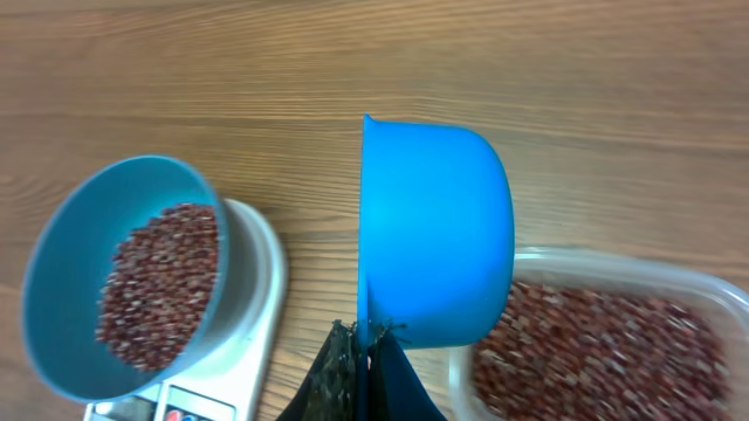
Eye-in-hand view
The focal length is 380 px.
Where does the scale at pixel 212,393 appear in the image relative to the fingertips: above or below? below
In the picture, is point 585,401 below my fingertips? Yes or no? yes
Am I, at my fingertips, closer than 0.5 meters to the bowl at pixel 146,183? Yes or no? yes
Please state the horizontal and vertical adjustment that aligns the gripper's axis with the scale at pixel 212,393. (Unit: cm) 13 to the left and 19 down
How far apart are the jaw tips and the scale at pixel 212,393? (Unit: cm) 26
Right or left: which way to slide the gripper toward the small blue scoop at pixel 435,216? right
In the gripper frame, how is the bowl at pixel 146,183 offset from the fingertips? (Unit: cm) 18 to the left, 4 down and 21 forward
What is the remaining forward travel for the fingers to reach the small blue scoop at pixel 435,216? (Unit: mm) 24
